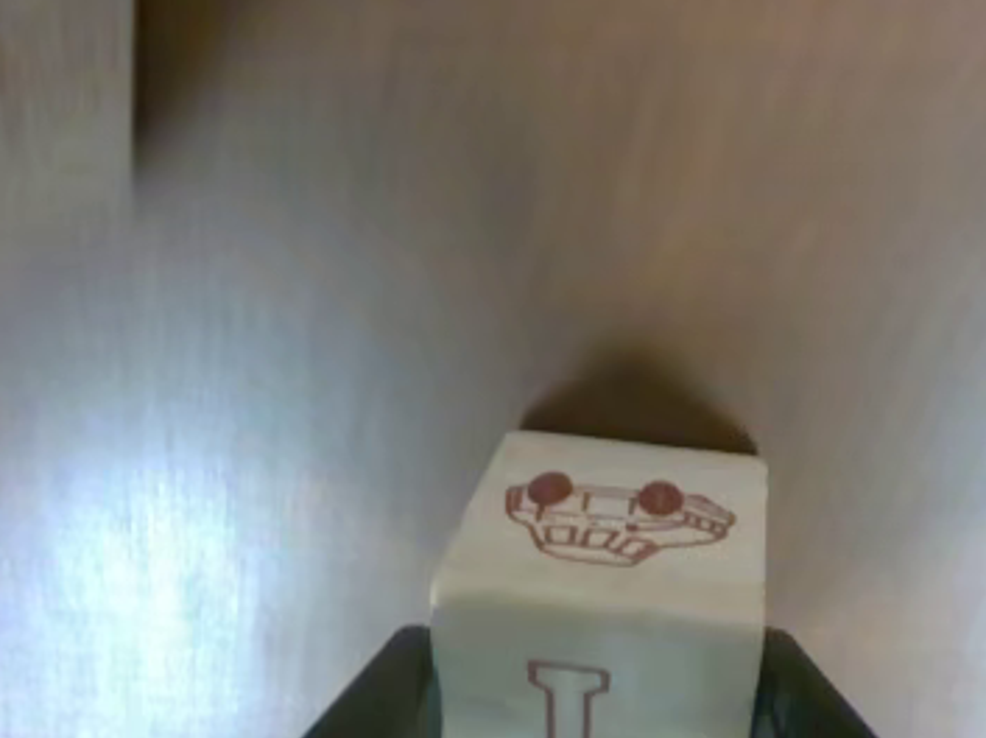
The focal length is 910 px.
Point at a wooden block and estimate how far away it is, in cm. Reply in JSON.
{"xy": [599, 582], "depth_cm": 8.6}
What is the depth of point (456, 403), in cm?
11.1
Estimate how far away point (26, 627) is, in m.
0.141
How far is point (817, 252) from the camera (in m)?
0.096
